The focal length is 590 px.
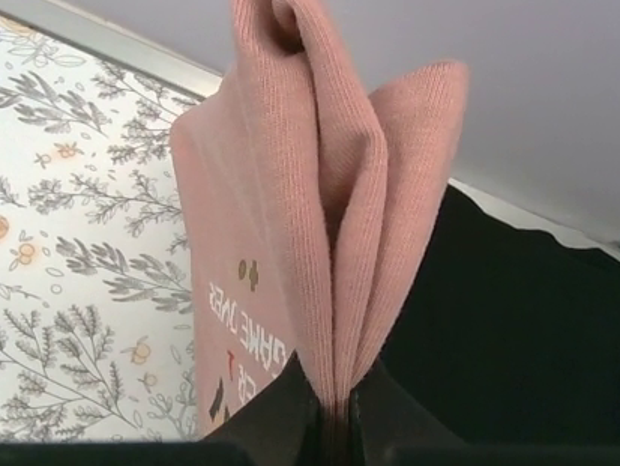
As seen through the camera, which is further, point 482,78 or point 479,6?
point 482,78

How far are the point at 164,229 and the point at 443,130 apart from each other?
1.122 ft

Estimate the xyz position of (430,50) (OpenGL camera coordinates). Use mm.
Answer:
(71, 107, -349)

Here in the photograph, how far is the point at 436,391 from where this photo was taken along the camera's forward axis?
374mm

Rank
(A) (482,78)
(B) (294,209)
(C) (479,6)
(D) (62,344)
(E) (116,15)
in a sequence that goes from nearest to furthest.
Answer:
(B) (294,209) → (C) (479,6) → (A) (482,78) → (D) (62,344) → (E) (116,15)

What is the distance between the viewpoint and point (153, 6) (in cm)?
40.7

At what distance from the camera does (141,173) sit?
16.76 inches

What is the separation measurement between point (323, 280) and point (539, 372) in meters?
0.346

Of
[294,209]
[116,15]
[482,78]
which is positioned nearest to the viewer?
[294,209]

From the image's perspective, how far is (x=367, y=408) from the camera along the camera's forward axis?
0.090 meters

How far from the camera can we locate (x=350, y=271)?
9.5cm

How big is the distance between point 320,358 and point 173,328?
327 millimetres

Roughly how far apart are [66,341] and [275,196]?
1.111 feet

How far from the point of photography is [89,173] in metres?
0.419

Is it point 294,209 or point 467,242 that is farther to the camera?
point 467,242

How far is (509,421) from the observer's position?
14.99 inches

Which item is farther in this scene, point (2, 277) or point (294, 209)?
point (2, 277)

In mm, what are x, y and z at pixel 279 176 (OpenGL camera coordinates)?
(-5, 9, -98)

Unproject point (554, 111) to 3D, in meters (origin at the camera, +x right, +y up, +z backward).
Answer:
(0.153, 0.075, -0.363)

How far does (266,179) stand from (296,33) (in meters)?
0.028

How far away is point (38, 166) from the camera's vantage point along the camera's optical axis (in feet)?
1.354

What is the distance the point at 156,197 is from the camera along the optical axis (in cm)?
42.4

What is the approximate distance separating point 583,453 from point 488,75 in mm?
350
